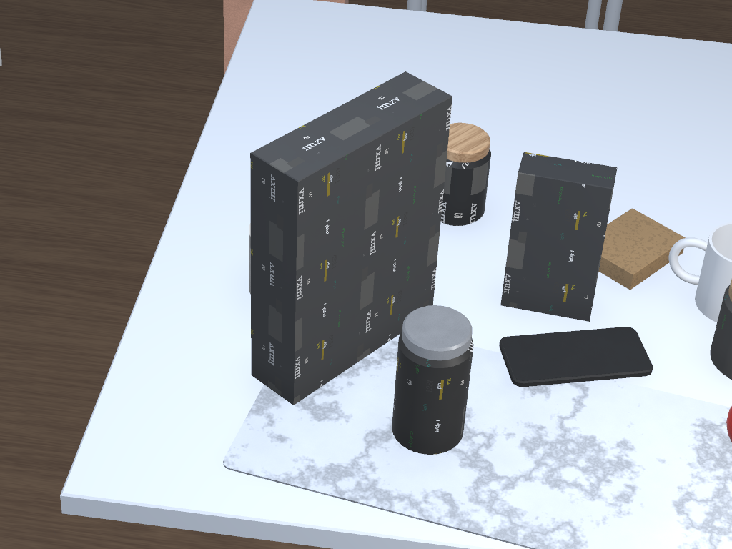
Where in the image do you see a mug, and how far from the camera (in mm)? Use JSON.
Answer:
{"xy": [710, 270], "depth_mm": 1602}

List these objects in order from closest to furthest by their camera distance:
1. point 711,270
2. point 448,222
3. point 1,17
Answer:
point 711,270 → point 448,222 → point 1,17

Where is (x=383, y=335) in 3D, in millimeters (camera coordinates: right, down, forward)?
(18, 62, 1560)

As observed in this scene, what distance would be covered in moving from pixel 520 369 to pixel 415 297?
0.433 feet

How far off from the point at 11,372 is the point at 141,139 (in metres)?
0.71

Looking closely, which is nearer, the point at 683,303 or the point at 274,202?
the point at 274,202

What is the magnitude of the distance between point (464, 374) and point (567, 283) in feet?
0.80

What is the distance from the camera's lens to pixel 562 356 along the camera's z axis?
1.56m

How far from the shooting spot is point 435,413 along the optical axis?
1.41 m

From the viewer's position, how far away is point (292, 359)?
4.786ft

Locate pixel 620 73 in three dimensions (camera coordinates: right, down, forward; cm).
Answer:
(33.6, -26.5, 201.4)

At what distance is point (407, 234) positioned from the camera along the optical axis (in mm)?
1501

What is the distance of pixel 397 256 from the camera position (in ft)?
4.95

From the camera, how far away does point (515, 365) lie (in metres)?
1.54

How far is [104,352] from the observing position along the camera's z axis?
2591mm

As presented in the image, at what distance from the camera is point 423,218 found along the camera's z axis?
1.51m

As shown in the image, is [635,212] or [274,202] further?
[635,212]

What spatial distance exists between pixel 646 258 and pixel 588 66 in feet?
1.45
